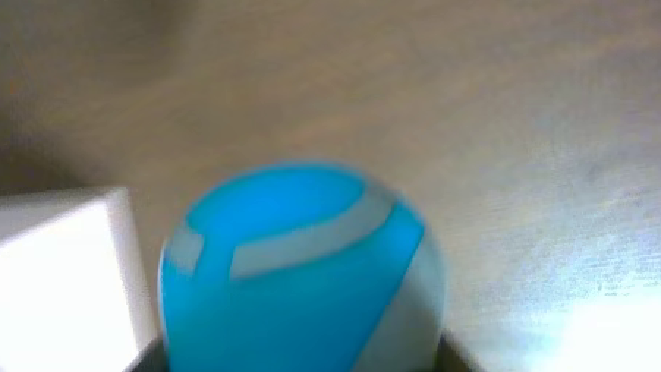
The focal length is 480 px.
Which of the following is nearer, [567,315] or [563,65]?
[563,65]

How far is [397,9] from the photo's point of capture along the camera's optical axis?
8.77 inches

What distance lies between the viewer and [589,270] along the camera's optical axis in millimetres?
240

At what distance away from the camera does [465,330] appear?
9.92 inches

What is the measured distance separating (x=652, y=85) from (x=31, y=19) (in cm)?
30.7

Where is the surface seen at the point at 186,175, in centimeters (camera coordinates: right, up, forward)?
(-7.7, 0.6, 24.8)

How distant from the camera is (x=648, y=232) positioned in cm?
23.5

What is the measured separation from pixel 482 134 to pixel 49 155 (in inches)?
9.09

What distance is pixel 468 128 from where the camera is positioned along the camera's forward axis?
0.759 ft

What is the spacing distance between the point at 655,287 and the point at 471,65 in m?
0.137

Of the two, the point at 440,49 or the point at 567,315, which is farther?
the point at 567,315

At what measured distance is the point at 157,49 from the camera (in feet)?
0.773

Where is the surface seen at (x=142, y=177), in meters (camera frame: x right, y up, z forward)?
(-0.102, 0.004, 0.251)

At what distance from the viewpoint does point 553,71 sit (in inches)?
8.78

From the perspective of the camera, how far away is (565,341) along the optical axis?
249 millimetres

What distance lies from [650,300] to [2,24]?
1.181ft

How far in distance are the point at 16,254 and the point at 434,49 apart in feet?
0.654

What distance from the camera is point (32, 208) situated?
0.235 m

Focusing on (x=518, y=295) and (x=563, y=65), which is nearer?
(x=563, y=65)

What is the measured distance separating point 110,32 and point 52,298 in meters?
0.135

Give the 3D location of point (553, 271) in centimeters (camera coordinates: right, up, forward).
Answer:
(10.7, -4.1, 24.2)
